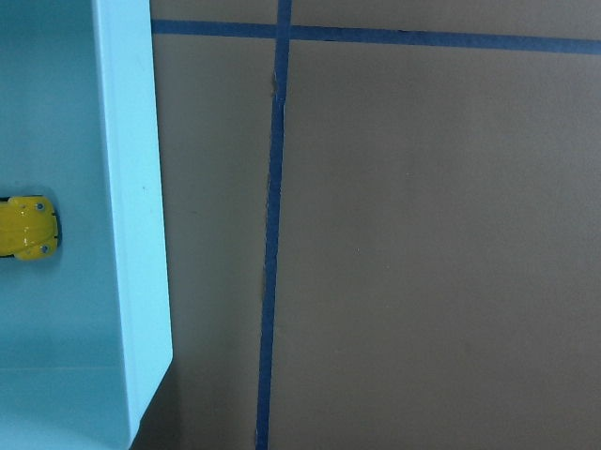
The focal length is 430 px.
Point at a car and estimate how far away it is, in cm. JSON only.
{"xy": [28, 217], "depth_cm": 32.5}
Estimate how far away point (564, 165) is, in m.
0.330
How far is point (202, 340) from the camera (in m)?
0.354
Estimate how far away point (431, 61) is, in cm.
32.4
